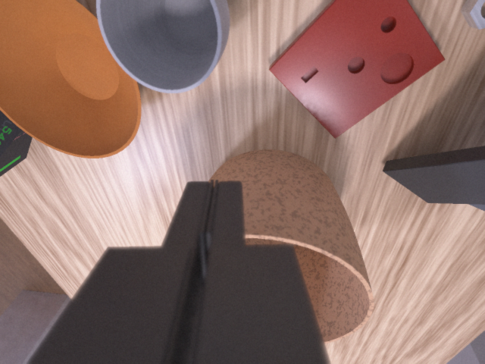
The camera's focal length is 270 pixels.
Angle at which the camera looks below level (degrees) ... 51
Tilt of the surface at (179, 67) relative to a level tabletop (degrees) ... 81
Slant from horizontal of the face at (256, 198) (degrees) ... 87
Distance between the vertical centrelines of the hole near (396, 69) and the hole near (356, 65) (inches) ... 0.9
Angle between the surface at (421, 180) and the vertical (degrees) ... 48
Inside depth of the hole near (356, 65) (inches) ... 0.2
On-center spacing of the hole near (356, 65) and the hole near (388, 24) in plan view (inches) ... 1.0
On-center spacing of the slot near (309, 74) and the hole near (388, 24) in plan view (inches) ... 1.9
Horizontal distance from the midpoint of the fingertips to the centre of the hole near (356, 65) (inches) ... 2.8
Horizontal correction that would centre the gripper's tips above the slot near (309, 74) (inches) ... 1.8
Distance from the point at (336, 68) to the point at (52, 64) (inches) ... 7.9
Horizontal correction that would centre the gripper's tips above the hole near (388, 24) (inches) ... 3.7
